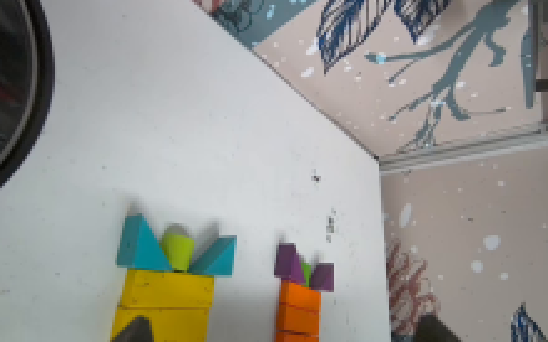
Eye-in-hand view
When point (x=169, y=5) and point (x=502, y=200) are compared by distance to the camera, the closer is point (x=169, y=5).
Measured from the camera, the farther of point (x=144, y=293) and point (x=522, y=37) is point (x=522, y=37).
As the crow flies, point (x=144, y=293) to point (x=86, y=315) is 43 millimetres.
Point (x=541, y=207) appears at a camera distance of 649 millimetres.
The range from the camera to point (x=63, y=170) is 254 millimetres.
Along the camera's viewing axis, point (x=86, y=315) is 252 millimetres out.
